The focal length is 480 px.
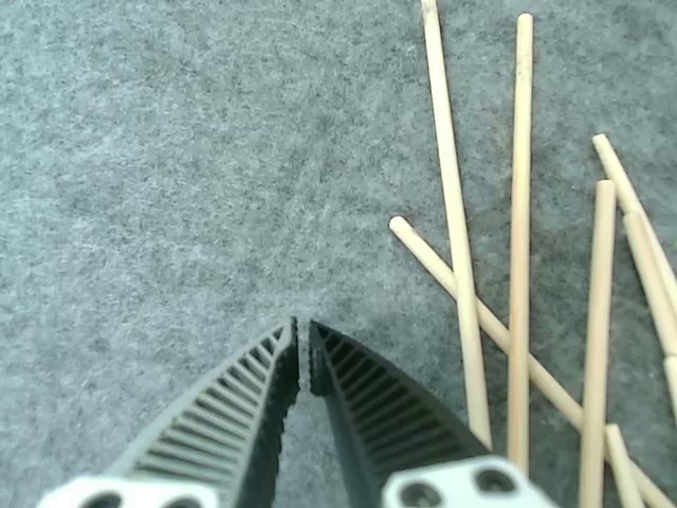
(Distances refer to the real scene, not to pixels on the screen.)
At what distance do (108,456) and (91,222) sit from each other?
0.07 meters

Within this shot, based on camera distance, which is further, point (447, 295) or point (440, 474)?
point (447, 295)

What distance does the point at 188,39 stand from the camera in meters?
0.17

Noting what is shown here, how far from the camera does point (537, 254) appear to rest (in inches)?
6.12

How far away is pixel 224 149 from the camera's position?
16.3cm

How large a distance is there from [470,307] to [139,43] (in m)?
0.15

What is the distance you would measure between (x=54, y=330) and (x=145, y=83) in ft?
0.29

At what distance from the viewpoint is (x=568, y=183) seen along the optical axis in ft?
0.53

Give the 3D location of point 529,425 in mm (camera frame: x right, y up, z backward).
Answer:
(56, -51, -142)

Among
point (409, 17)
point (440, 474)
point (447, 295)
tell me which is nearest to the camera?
point (440, 474)

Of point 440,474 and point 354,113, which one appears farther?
point 354,113

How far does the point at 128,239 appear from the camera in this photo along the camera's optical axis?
0.507ft

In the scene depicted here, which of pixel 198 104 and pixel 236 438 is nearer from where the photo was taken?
pixel 236 438

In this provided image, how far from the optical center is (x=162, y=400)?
0.14 meters

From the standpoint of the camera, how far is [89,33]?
0.17 m

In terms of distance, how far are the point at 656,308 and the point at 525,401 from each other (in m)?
0.05

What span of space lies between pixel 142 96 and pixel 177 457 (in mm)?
131

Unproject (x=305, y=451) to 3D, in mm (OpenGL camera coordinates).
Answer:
(-9, -57, -138)

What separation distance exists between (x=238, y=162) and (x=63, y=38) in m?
0.08

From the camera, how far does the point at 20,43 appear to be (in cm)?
17.2

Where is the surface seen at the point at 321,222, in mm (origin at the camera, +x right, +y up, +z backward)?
(-6, 10, -157)

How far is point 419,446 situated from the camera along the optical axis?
0.273ft

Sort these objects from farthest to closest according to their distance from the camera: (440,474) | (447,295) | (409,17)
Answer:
(409,17), (447,295), (440,474)
